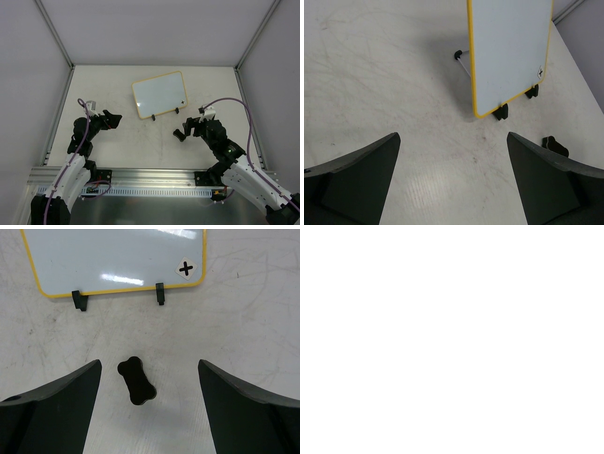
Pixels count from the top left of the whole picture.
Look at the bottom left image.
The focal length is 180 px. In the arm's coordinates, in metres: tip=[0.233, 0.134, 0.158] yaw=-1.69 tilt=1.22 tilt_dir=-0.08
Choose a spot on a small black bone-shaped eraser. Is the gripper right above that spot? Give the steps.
Small black bone-shaped eraser: at (136, 381)
Spot straight below the gripper: (160, 386)
Offset right in the image ≈ -0.034 m
Offset up in the image ≈ 0.006 m
Image right, in the arm's axes = (cos(yaw), sin(yaw)) = (cos(-1.69), sin(-1.69)) = (-0.119, -0.993)
Image up, in the arm's axes = (-sin(yaw), cos(yaw)) = (0.993, -0.119)
Move = offset right * image right + offset up * image up = -0.034 * (-0.119, -0.993) + 0.006 * (0.993, -0.119) = (0.010, 0.033) m
Goal = tip + move = (0.233, 0.134) + (0.010, 0.033) = (0.243, 0.167) m
Distance to move = sqrt(0.010^2 + 0.033^2) = 0.034 m
Lined up (within 0.02 m)? 0.034 >= 0.02, so no
